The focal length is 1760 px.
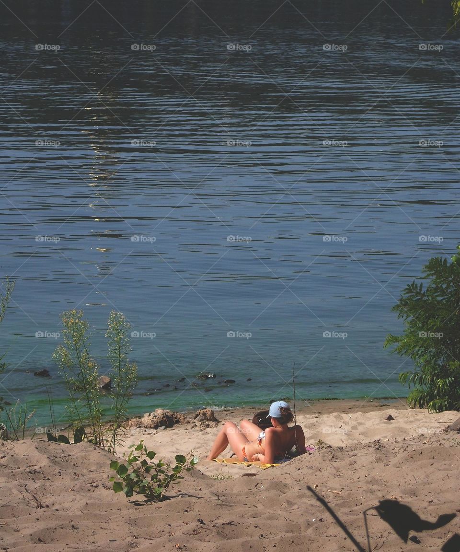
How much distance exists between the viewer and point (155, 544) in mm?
12164

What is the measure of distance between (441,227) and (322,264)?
5587 mm

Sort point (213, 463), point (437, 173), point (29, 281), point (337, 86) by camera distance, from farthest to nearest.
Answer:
point (337, 86), point (437, 173), point (29, 281), point (213, 463)

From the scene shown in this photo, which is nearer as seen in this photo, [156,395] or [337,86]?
[156,395]

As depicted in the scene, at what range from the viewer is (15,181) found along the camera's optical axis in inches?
1907

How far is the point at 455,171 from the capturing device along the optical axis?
51.2 m

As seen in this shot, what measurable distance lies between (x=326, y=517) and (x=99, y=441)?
495 centimetres

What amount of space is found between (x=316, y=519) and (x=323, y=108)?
184 ft

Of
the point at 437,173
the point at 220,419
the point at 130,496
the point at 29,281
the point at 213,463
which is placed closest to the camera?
the point at 130,496

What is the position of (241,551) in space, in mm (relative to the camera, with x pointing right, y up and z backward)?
(77, -1883, -12047)

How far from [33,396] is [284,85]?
55109 mm

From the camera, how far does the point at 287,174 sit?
49.6 m

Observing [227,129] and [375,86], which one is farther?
[375,86]

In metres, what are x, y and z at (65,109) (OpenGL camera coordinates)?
(-6.23, 6.32, -66.81)

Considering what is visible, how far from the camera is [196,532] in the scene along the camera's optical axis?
494 inches

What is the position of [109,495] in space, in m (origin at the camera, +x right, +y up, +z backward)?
(-0.97, -1.78, -14.27)

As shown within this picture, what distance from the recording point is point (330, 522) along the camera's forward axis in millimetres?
12859

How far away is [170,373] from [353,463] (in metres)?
9.68

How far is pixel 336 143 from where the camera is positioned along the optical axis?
57.1 metres

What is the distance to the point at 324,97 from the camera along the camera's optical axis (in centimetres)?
7306

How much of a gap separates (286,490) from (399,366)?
11.9 meters

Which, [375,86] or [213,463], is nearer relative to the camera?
[213,463]

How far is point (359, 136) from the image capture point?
59.9 metres
